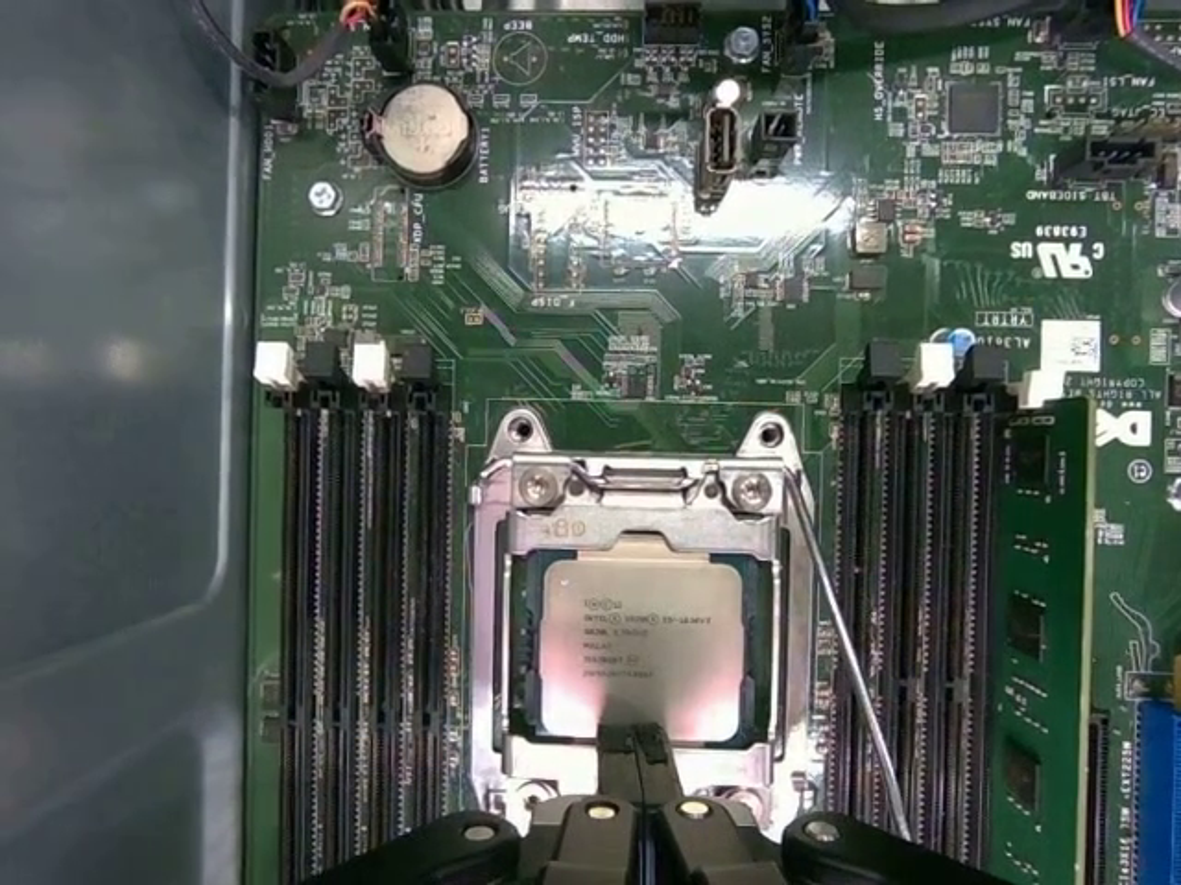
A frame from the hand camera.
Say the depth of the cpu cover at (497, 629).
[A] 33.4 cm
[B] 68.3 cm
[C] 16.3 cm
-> [C] 16.3 cm
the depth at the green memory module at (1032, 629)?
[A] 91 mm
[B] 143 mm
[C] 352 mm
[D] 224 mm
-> [B] 143 mm
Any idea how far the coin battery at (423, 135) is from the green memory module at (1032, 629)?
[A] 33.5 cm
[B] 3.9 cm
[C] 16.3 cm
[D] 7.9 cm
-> [C] 16.3 cm
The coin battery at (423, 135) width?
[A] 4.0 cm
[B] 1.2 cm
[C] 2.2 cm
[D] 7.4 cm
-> [C] 2.2 cm
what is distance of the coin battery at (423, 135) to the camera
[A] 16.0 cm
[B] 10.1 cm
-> [A] 16.0 cm
